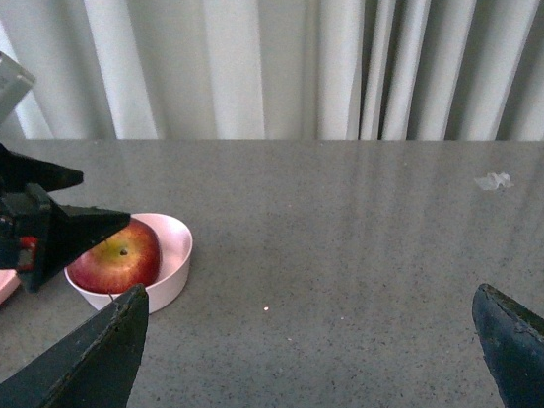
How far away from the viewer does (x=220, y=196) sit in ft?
1.766

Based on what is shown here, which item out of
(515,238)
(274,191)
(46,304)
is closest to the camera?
(46,304)

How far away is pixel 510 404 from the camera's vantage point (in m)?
0.086

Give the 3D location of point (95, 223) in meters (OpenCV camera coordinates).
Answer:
(-0.132, 0.014, 0.293)

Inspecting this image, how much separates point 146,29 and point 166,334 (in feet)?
1.583

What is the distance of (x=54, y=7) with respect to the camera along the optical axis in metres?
0.608

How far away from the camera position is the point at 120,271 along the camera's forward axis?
0.343 metres

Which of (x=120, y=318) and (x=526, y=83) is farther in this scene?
(x=526, y=83)

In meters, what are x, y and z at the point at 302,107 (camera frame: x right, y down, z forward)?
(0.052, -0.166, 0.678)

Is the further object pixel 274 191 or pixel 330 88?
pixel 330 88

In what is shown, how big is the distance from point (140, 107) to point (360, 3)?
389 mm

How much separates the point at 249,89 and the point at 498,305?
0.602 meters

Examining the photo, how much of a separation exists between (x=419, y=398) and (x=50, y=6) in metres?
0.709

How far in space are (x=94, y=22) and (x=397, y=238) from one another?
1.775 feet

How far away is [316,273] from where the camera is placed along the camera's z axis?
410mm

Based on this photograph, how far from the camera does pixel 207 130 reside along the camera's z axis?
716mm

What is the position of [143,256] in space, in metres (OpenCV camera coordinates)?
(-0.116, 0.048, 0.355)

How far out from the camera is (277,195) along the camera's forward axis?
53.9 centimetres

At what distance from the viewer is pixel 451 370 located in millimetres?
313

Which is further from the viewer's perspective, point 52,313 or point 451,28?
point 451,28

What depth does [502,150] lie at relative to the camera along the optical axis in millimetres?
658

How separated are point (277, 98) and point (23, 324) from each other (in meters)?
0.478

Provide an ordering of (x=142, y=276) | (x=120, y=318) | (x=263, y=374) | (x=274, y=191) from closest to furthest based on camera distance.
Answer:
1. (x=120, y=318)
2. (x=263, y=374)
3. (x=142, y=276)
4. (x=274, y=191)
